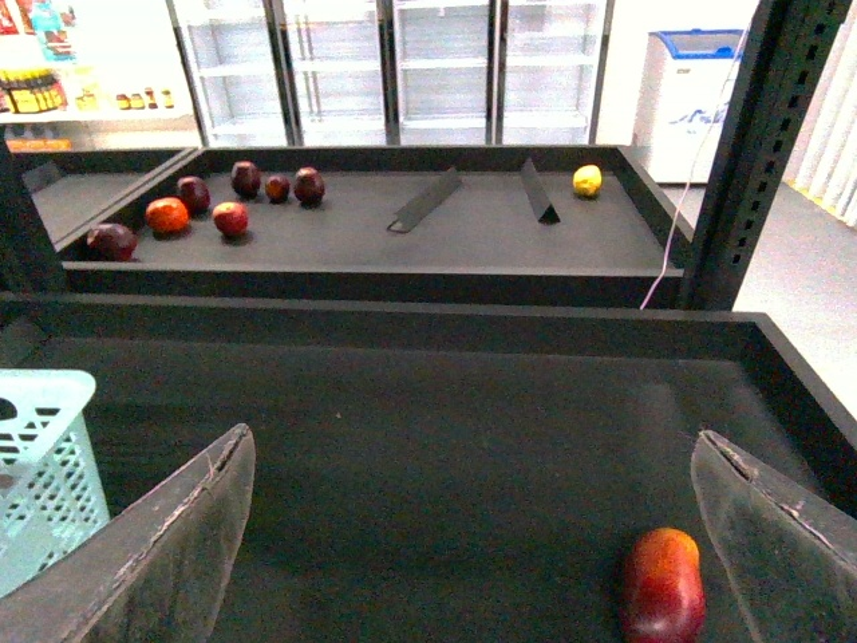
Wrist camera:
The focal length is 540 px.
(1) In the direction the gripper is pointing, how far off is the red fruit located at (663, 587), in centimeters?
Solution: 20 centimeters.
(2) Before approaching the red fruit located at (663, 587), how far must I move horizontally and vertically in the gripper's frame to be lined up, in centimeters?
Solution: Right: 19 centimeters, down: 34 centimeters.
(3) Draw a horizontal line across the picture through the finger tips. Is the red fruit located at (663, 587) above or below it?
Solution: Below.
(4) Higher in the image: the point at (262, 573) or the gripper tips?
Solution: The gripper tips.
